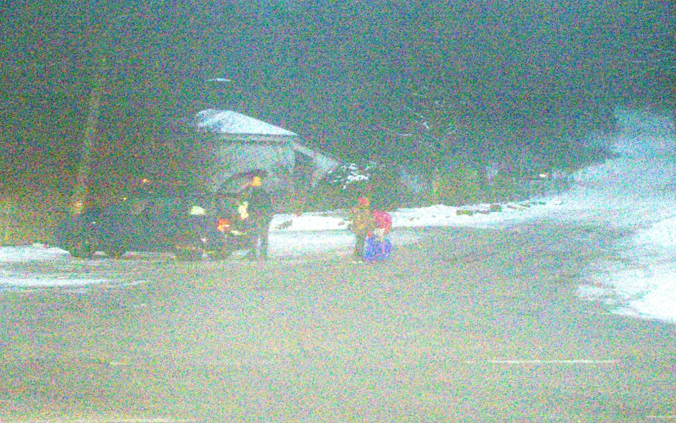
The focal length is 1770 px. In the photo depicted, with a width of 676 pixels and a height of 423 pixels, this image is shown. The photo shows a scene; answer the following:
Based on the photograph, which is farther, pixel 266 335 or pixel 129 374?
pixel 266 335

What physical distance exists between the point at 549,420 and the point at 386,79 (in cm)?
5800

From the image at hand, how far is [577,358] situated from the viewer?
51.4 ft

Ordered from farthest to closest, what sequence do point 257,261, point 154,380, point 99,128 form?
1. point 99,128
2. point 257,261
3. point 154,380

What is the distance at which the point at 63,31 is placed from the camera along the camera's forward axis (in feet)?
143

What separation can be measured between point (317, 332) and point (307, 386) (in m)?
5.41

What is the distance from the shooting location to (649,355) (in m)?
16.3

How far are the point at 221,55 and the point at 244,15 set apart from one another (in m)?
1.50

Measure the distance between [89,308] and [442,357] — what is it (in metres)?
7.14

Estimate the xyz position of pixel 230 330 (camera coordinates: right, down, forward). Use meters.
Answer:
(-1.13, 1.23, 18.47)

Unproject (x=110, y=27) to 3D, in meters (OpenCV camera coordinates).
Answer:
(-5.30, -4.25, 41.16)

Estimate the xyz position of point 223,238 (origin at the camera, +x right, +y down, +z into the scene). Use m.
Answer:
(-2.37, 0.56, 36.58)

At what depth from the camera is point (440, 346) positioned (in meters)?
16.7

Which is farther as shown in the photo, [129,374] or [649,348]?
[649,348]

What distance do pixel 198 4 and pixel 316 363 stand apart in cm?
2736

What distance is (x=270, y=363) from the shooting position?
14852mm

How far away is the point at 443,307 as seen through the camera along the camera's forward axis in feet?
74.1

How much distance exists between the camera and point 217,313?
21.3 meters

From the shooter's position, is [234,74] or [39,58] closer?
[39,58]

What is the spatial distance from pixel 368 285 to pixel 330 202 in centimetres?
3334

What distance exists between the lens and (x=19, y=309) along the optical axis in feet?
70.8

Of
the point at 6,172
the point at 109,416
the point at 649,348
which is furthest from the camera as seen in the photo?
the point at 6,172

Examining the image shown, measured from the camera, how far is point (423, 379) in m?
13.8
